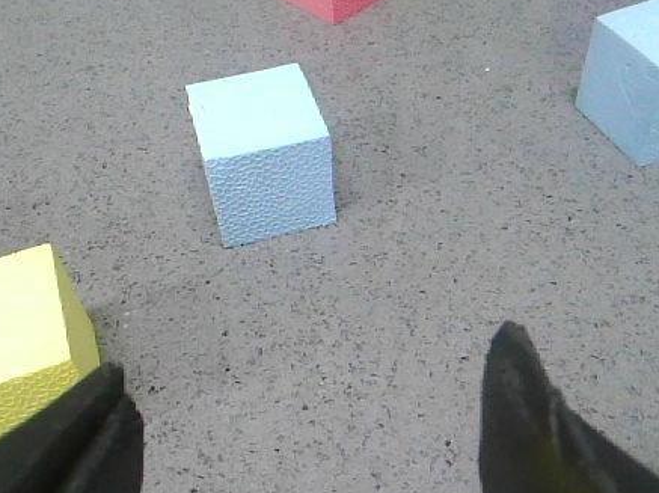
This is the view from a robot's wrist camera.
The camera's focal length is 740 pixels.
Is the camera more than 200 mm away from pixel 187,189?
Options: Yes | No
Yes
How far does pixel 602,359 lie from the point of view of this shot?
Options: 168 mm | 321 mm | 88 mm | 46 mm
321 mm
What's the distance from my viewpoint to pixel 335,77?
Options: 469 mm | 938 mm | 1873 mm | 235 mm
469 mm
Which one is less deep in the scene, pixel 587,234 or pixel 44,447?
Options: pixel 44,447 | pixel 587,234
pixel 44,447
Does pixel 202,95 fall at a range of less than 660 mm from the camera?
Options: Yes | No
Yes
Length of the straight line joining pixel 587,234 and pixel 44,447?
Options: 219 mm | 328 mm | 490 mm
328 mm
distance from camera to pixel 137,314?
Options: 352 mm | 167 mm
352 mm
